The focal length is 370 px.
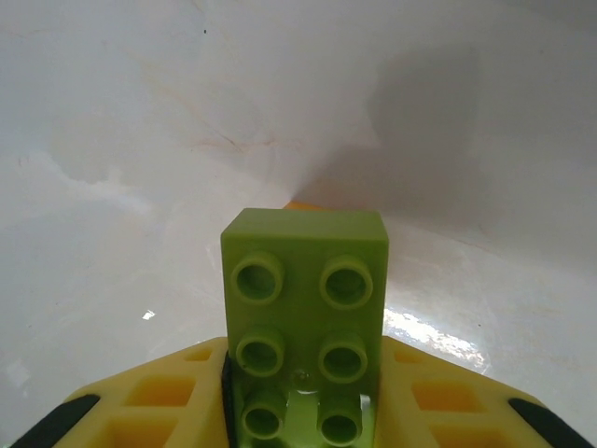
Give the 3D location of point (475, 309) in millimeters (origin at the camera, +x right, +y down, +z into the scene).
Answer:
(61, 29, 124)

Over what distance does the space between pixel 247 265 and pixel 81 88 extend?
0.392ft

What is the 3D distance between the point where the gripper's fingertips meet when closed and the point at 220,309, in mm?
72

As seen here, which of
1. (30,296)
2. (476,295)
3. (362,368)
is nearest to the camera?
(362,368)

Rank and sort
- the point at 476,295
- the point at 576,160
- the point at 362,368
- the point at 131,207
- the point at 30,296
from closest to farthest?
the point at 362,368 → the point at 576,160 → the point at 476,295 → the point at 131,207 → the point at 30,296

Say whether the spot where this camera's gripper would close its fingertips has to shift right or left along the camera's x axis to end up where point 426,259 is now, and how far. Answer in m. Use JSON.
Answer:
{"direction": "right", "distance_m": 0.042}

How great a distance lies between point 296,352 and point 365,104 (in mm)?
76

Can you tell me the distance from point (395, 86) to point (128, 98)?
9.7 centimetres

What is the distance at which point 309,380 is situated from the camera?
7.8 centimetres

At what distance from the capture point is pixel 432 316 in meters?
0.129

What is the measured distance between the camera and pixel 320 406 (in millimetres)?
77

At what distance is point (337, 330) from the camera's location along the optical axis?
0.244ft

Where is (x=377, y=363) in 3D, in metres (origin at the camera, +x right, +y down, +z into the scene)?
(0.017, 0.029, 0.076)

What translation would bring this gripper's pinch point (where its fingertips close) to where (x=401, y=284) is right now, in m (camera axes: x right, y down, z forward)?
(0.035, -0.013, 0.035)

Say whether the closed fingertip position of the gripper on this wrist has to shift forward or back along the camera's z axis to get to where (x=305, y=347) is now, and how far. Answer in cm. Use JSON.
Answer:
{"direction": "back", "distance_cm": 1.8}

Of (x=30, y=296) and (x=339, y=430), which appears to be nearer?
(x=339, y=430)

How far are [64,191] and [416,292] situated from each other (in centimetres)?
15.4

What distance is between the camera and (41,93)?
148 millimetres

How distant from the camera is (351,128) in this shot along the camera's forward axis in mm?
116

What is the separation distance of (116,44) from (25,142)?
0.221 feet

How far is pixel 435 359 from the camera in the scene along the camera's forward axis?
7.8 centimetres

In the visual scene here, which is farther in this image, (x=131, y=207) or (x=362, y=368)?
(x=131, y=207)

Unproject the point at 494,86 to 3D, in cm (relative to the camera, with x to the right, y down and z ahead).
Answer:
(5.5, -3.8, 10.1)

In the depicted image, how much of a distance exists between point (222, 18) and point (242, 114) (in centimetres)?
3.0

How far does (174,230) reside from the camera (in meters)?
0.150

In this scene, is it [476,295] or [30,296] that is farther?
[30,296]

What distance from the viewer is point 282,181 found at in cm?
12.9
